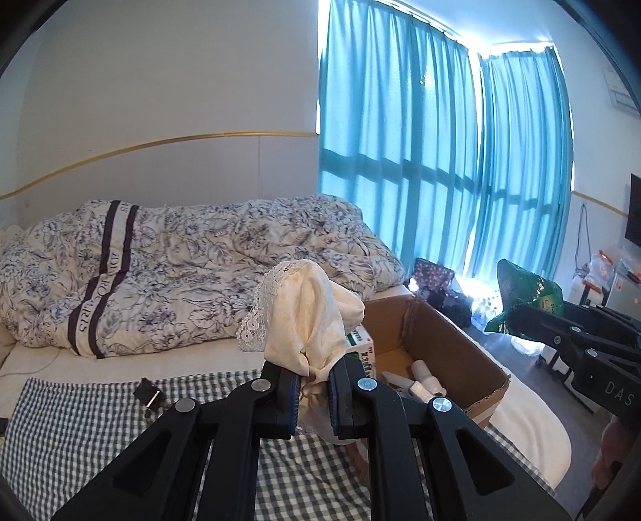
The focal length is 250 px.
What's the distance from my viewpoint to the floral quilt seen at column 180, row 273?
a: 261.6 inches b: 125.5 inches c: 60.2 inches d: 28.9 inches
d
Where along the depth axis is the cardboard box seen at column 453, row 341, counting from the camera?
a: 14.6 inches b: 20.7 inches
a
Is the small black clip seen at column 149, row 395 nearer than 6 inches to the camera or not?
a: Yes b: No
b
